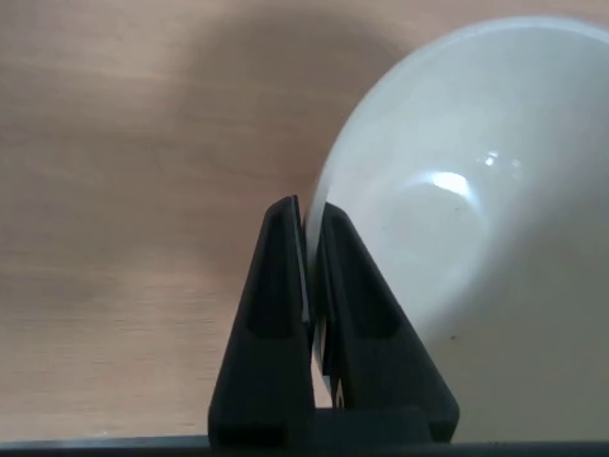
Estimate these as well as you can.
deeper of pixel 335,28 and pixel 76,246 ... Pixel 335,28
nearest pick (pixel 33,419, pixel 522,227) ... Pixel 33,419
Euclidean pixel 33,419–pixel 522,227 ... 8.4 inches
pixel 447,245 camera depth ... 7.3 inches
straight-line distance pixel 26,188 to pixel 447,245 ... 7.0 inches
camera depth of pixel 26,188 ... 6.2 inches
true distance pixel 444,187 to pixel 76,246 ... 6.1 inches
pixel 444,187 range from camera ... 7.2 inches
